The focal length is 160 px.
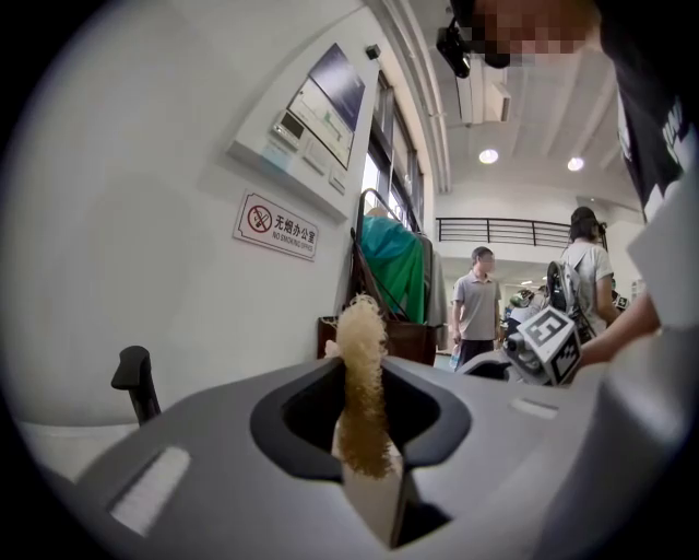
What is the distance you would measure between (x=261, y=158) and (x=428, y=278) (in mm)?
757

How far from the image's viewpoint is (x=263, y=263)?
370 millimetres

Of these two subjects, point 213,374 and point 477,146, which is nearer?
point 213,374

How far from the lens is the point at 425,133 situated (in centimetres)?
284.8

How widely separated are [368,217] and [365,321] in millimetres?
716

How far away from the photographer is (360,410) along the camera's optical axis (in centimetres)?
8.8

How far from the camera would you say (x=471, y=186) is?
4.316m

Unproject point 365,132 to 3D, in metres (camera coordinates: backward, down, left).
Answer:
(-0.647, -0.714, -0.069)

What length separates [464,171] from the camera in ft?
14.316

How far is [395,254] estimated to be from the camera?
0.695m

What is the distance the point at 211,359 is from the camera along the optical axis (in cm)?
26.3

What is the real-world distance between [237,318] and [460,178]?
6.717 meters

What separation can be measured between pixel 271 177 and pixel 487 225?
6.002 metres

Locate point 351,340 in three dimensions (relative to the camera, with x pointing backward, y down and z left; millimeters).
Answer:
(-98, 38, 0)

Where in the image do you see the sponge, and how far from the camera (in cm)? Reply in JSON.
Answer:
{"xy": [362, 376], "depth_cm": 9.0}

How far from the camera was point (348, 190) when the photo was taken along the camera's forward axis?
572mm

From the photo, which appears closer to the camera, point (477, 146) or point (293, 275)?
point (293, 275)

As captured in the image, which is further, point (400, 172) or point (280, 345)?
point (400, 172)
